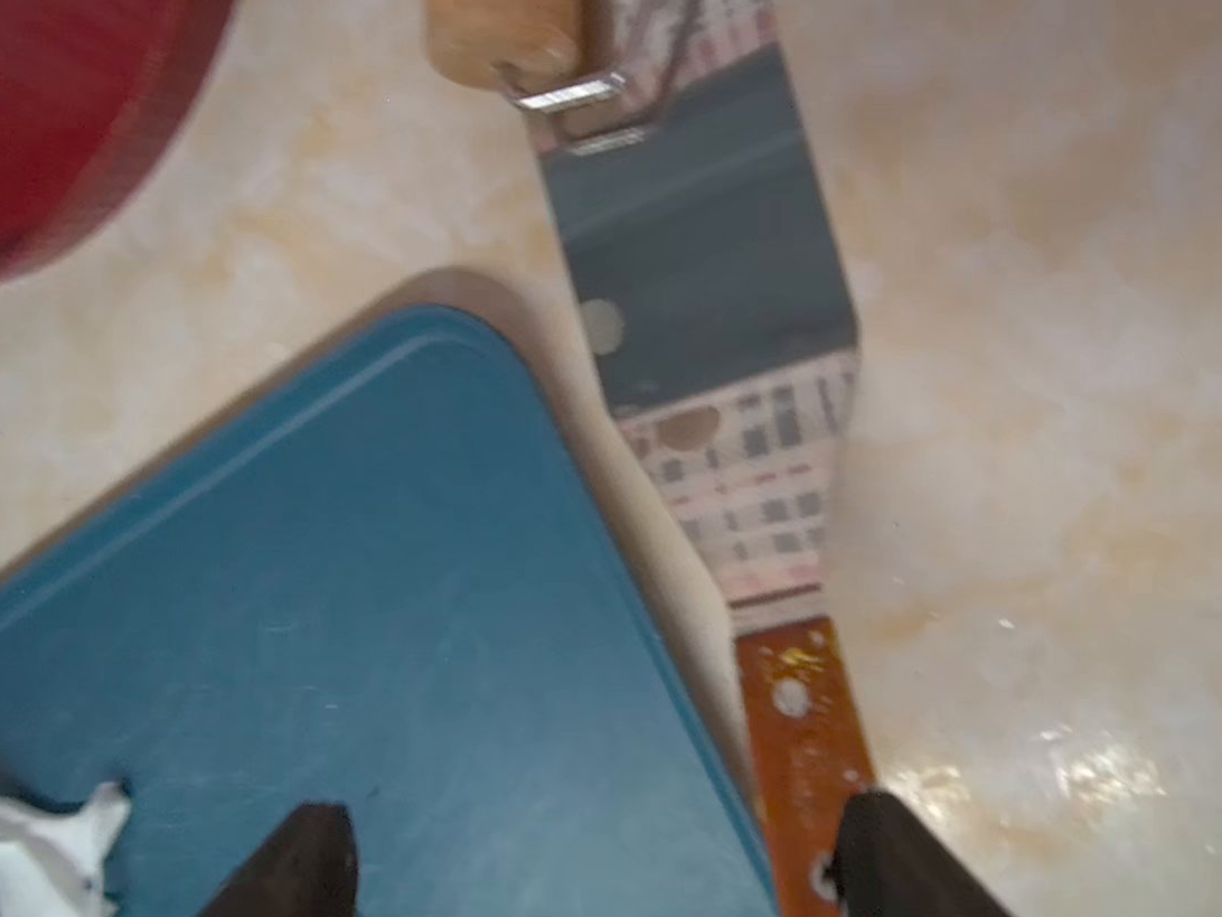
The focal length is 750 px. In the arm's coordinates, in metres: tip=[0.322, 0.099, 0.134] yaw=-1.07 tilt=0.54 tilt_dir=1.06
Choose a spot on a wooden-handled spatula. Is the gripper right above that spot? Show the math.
Wooden-handled spatula: pixel (795, 722)
Going straight down, the gripper lands at: (721, 622)
Gap right in the image ≈ 0.022 m
Gap up in the image ≈ -0.005 m
Image right, in the arm's axes = (cos(yaw), sin(yaw)) = (cos(-1.07), sin(-1.07)) = (0.480, -0.877)
Image up, in the arm's axes = (-sin(yaw), cos(yaw)) = (0.877, 0.480)
Move = gap right × image right + gap up × image up = 0.022 × (0.480, -0.877) + (-0.005) × (0.877, 0.480) = (0.006, -0.022) m
Goal = tip + move = (0.322, 0.099) + (0.006, -0.022) = (0.328, 0.077) m
Length of the move = √(0.006² + (-0.022)²) = 0.023 m
Lined up (within 0.02 m)? 0.023 ≥ 0.02, so no
